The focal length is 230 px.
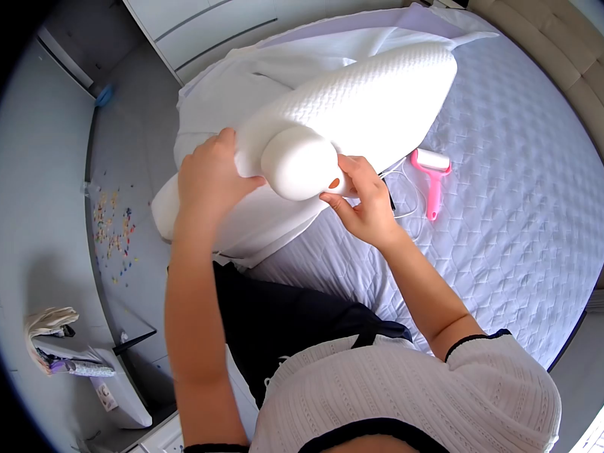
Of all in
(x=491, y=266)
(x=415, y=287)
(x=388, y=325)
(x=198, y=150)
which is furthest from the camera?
(x=491, y=266)

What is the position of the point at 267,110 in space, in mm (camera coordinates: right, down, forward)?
(-46, -144, 261)

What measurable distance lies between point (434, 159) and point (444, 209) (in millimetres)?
139

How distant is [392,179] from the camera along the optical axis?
1.852 feet

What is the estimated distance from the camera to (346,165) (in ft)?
0.854

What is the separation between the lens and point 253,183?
29.7 centimetres

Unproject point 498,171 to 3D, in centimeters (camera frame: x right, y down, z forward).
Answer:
(63.1, -18.4, 53.9)

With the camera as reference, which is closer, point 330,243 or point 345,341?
point 345,341

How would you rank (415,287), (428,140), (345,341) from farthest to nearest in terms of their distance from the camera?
1. (428,140)
2. (345,341)
3. (415,287)

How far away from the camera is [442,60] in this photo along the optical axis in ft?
0.817

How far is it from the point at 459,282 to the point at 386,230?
0.376 meters

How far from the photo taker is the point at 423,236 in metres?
0.518

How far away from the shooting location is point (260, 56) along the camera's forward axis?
600 mm

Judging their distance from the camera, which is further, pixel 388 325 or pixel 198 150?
pixel 388 325

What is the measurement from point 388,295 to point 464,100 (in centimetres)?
76.6

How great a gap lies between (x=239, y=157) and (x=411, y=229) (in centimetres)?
44.4

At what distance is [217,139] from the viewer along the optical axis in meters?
0.250

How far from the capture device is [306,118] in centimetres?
25.7

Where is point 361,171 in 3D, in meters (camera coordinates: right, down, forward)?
(0.069, -0.065, 0.260)

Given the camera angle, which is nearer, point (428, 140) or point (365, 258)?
point (365, 258)

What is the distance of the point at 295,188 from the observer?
0.243 m

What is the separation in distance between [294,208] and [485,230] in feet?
1.754

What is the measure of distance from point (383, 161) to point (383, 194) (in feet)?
1.077
